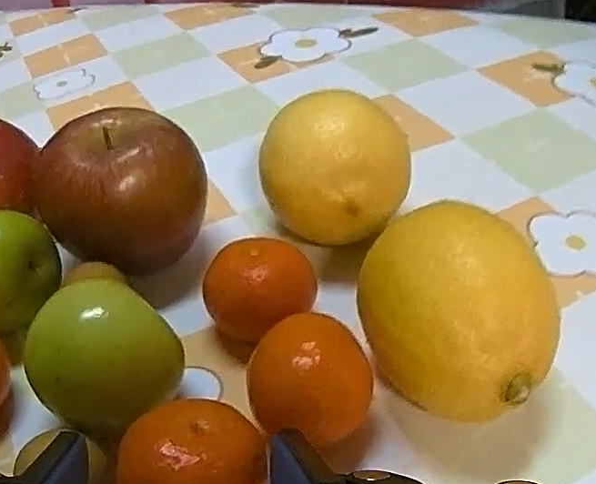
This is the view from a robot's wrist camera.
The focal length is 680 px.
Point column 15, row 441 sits 20.3 cm from the camera.
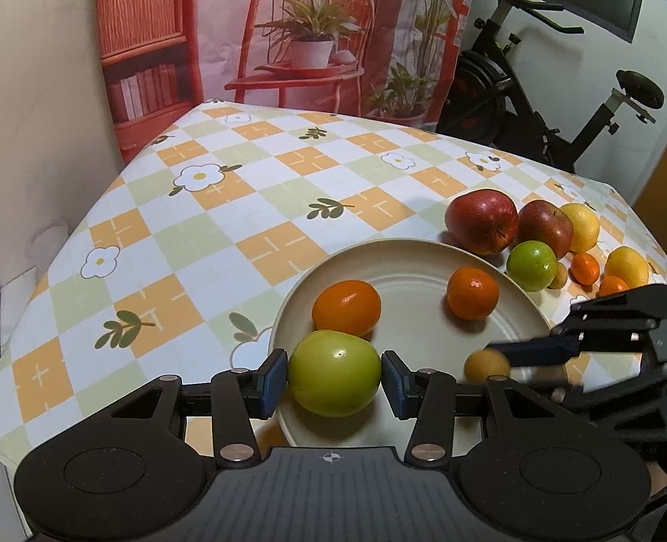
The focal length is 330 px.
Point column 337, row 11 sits 67.8 cm from the camera.
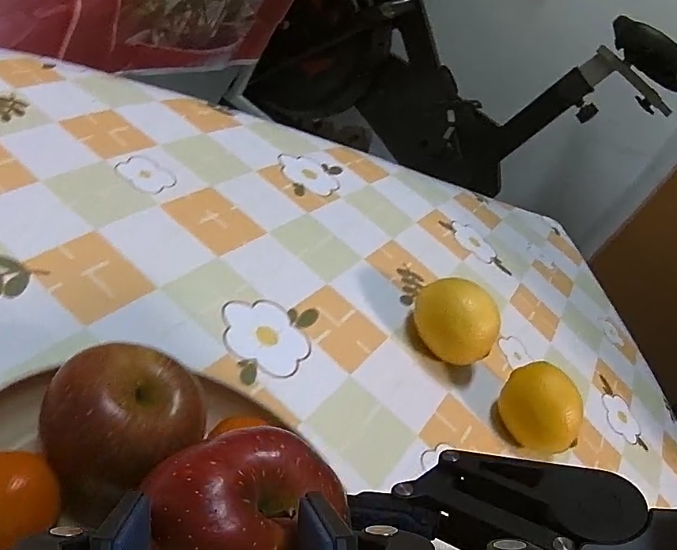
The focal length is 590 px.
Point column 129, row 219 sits 35.1 cm from the camera.
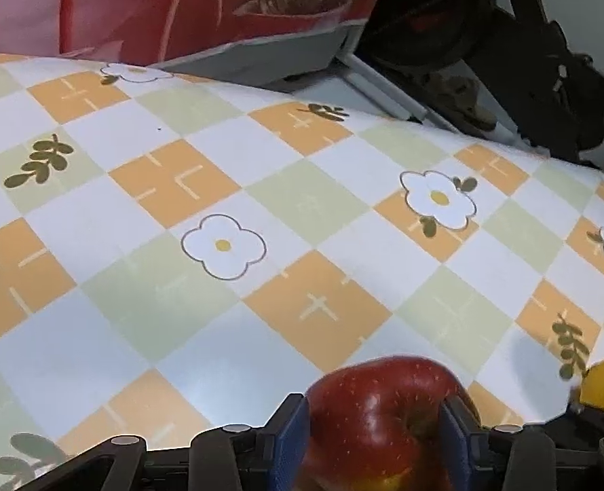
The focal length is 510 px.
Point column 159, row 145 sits 29.4 cm from the camera.
